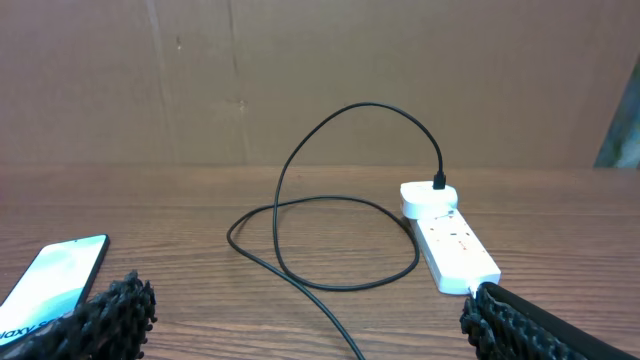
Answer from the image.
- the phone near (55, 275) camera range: 35.9cm
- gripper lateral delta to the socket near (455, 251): right 15.2cm
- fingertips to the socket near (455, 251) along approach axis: 22.1cm
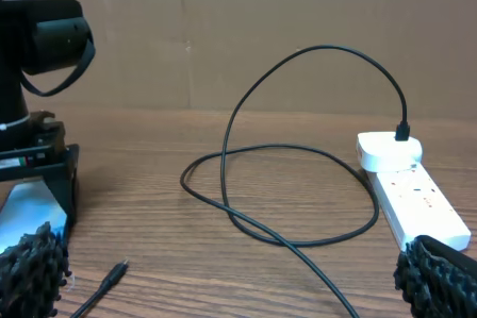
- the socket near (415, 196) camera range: 35.9cm
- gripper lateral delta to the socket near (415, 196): right 18.0cm
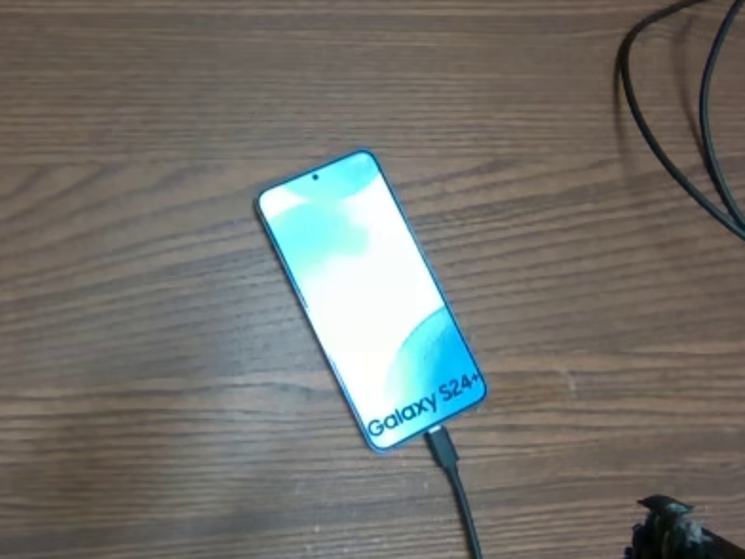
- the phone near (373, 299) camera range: 34.2cm
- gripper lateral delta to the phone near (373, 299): right 4.3cm
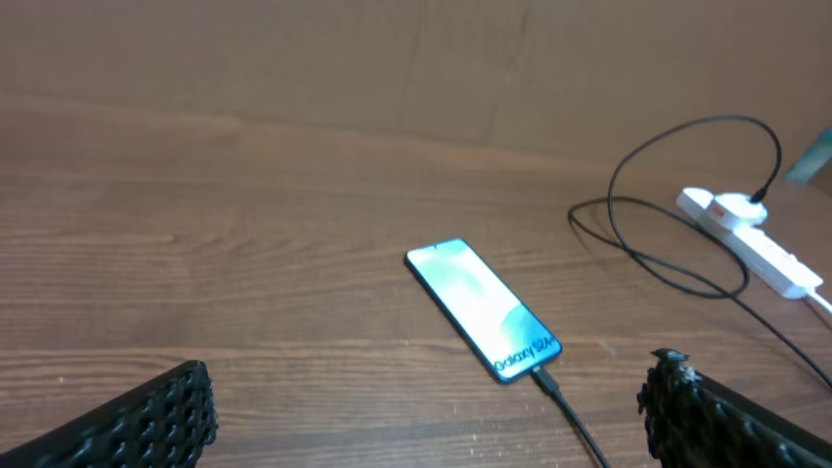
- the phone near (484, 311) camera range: 38.2cm
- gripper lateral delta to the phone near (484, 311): right 6.1cm
